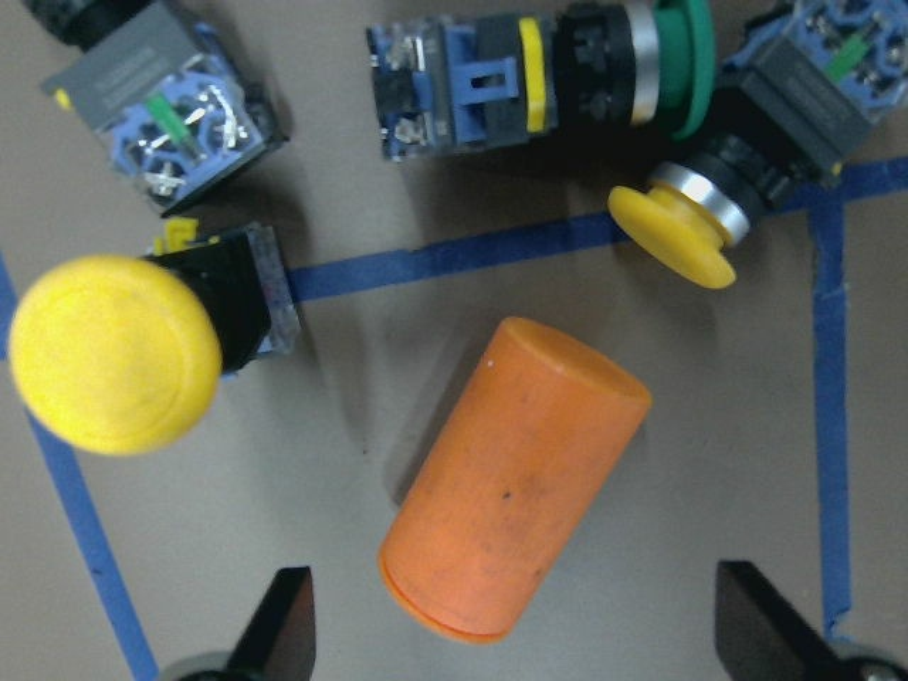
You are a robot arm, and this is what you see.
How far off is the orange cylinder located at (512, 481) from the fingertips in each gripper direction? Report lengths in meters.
0.001 meters right / 0.022 meters up / 0.008 meters forward
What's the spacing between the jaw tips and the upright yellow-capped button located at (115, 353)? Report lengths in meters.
0.102 meters
